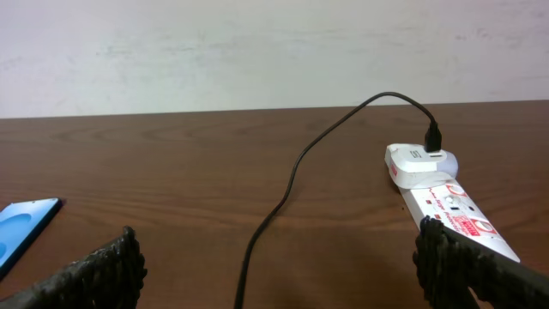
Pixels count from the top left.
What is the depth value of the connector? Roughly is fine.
approx. 0.32 m
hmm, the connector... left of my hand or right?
right
